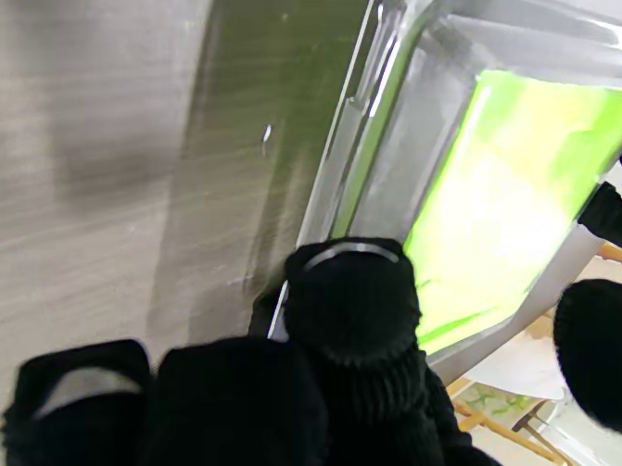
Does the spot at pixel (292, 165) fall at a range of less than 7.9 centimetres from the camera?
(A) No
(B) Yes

A

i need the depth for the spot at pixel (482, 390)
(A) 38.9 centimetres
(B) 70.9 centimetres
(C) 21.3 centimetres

B

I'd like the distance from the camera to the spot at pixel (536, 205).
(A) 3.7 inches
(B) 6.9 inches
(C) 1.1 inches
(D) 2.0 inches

B

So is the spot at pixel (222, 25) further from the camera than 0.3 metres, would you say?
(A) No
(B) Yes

A

